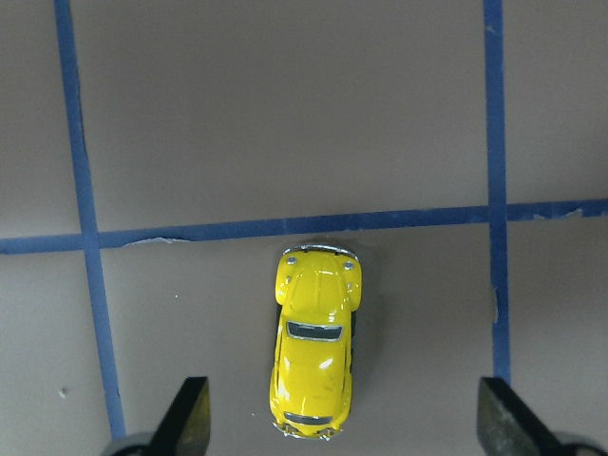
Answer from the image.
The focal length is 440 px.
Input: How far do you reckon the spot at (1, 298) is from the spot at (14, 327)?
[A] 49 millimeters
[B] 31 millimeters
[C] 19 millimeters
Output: [C] 19 millimeters
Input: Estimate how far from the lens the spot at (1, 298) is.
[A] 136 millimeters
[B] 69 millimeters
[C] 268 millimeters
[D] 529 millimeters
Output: [C] 268 millimeters
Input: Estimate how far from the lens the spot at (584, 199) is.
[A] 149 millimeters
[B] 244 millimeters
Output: [B] 244 millimeters
